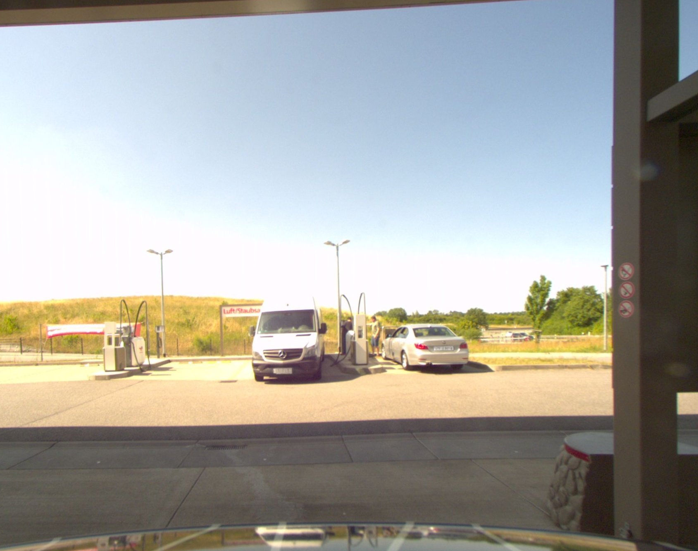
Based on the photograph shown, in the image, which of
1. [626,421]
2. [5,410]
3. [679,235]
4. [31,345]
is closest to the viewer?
[626,421]

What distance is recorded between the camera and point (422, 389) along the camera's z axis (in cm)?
941

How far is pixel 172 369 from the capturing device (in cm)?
1330

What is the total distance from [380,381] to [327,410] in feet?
12.0

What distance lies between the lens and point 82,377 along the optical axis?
37.9 ft

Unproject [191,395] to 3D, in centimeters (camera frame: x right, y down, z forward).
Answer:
(-405, 304, 879)

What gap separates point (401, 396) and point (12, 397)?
394 inches

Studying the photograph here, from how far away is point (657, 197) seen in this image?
7.86 feet

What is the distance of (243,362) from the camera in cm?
1556

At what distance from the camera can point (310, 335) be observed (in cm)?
1059

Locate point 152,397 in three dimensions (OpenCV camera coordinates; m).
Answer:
(-4.86, 2.97, 8.31)

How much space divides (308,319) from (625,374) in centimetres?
1029

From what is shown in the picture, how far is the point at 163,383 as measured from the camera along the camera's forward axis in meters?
10.6

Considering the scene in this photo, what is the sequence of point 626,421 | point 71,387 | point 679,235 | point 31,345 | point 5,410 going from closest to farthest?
point 626,421 < point 679,235 < point 5,410 < point 71,387 < point 31,345

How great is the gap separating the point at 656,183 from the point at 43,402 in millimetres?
11002

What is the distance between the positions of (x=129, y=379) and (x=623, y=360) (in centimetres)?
1245

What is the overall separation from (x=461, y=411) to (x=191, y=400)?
5894 mm

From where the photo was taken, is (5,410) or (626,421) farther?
(5,410)

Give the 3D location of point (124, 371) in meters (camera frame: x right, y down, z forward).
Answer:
(-7.65, 3.17, 11.41)

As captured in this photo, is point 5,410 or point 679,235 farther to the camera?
point 5,410

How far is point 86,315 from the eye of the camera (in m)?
40.5

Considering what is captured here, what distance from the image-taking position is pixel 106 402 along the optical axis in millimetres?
7777
